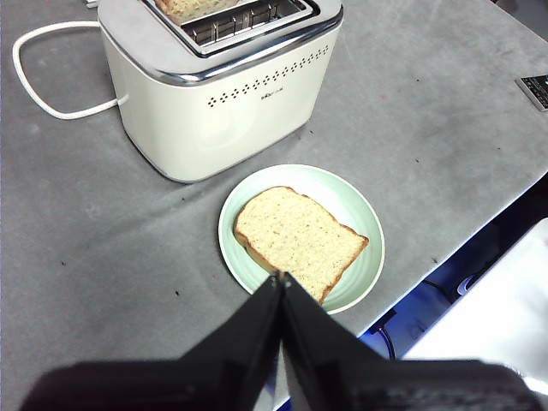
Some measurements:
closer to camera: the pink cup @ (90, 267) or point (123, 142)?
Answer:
Not found.
The plate is how far from the camera?
Answer:
Approximately 50.0 cm.
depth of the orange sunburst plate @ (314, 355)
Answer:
Not in the image.
How far is the toaster @ (222, 111) from where the picture was taken?
Answer:
Approximately 39.8 cm.
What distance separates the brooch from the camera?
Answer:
Not found.
